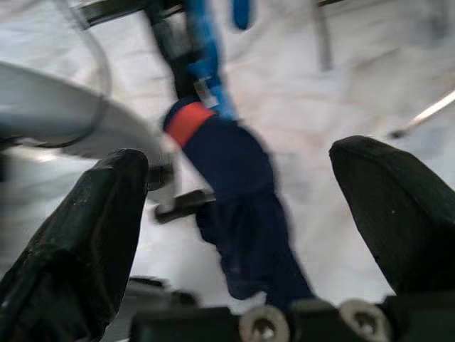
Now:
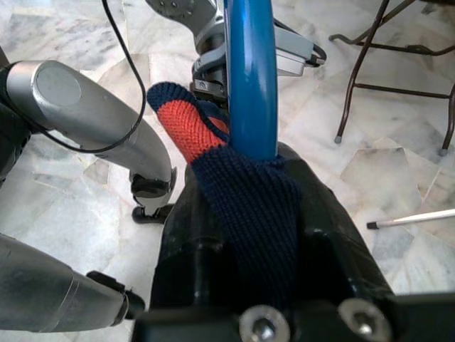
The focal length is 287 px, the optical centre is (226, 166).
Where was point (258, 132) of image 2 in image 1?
moved
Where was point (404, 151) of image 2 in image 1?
[401, 49]
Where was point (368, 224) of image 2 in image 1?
[394, 134]
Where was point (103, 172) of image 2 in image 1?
hidden
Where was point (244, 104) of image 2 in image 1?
moved
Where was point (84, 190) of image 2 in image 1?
hidden
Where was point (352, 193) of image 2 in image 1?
[363, 111]
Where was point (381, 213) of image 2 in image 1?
[401, 118]
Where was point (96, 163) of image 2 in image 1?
hidden
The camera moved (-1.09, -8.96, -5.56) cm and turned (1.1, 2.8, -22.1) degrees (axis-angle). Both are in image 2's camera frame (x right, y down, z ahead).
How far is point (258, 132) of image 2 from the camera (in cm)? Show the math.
Match in image 1: it moved, so can't triangulate
Estimated depth ~ 6.5 cm
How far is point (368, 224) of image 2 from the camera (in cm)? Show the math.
Match in image 1: (394, 134)
Lens distortion: small
Corrected for the turn = (394, 134) rotated by (-1.1, -2.8, 22.1) degrees = (375, 201)
Shift in y = 201 - 224 = -23 px
Pixels from centre = 201 - 166 = 35 px
Depth = (focal length * move down - pixels from centre * move ahead) / shift = (287 * (-8.96) - 35 * (-5.56)) / (-23) = (-2571.52 - (-194.6)) / (-23) = -2376.92 / (-23) = 103.3 cm
